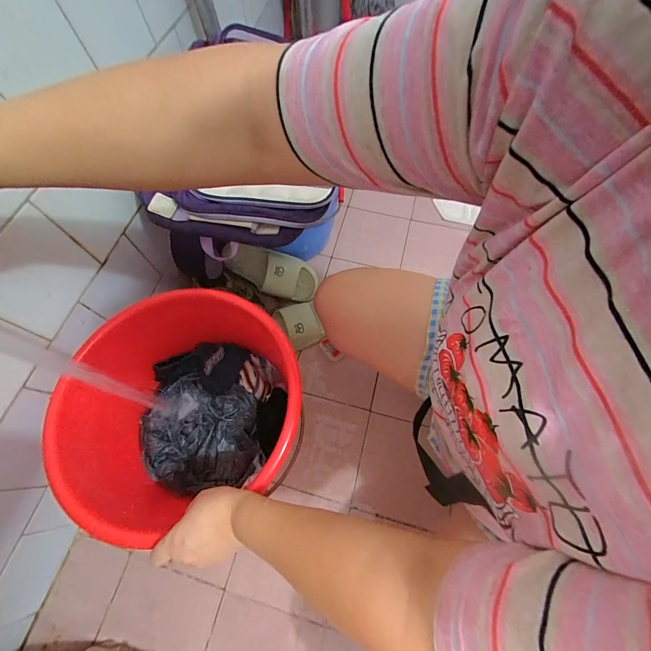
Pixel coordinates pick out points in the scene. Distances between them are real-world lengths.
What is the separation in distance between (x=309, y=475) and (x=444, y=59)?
0.707 metres

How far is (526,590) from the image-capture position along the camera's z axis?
0.546 feet

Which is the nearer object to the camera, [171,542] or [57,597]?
[171,542]

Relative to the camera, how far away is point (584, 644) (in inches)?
5.38

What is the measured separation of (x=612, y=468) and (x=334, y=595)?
0.649ft

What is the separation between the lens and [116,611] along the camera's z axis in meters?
0.594

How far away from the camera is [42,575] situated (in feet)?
1.897

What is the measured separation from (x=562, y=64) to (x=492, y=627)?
27.6 cm

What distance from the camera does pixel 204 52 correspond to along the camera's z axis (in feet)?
0.693

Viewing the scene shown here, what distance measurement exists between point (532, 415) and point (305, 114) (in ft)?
0.766

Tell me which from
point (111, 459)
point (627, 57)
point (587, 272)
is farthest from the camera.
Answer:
point (111, 459)

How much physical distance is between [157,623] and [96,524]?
0.381 m

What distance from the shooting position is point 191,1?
1.890ft

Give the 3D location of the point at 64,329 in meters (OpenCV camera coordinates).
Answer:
(-0.433, 0.006, 0.527)

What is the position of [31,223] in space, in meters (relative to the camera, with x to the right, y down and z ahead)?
(-0.407, -0.141, 0.438)

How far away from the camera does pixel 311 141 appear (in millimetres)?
213

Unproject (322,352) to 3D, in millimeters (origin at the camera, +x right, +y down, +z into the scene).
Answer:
(-7, 66, 780)

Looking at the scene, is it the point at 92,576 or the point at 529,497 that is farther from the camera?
the point at 92,576

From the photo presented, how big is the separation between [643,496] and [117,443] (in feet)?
2.059

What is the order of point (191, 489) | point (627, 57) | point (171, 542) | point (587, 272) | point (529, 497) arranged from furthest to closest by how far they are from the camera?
1. point (191, 489)
2. point (171, 542)
3. point (529, 497)
4. point (587, 272)
5. point (627, 57)

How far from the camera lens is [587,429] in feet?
0.553

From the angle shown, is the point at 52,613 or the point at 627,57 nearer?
the point at 627,57

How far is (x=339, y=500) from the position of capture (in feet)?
2.198
